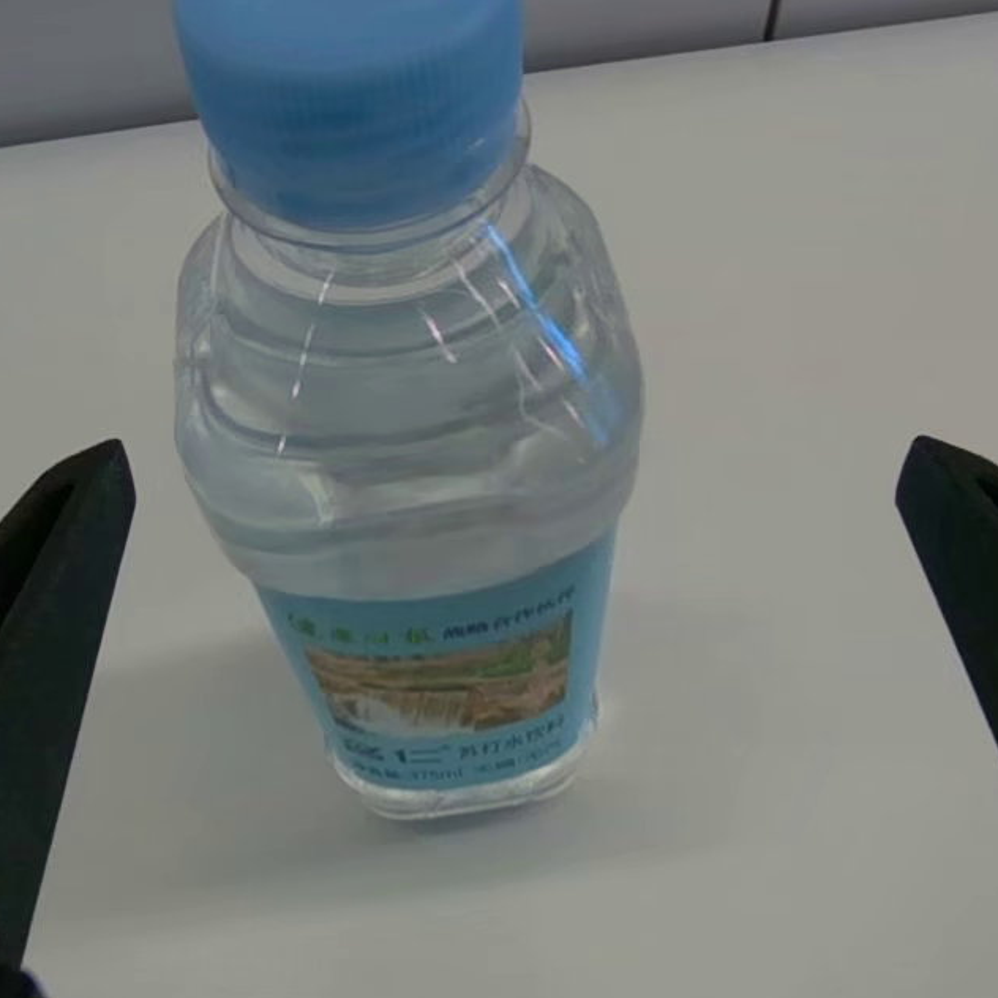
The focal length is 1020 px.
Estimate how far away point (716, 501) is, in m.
0.26
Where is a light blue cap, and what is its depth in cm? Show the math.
Location: (349, 32)
Endpoints: (190, 82), (520, 82)
Span in the image = 520 - 190 = 330 px
Real span ≈ 3.0 cm
Depth = focal length × real span / span in the image = 1020 × 3.0 / 330 = 9.3 cm
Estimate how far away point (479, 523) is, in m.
0.12
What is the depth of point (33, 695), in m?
0.09
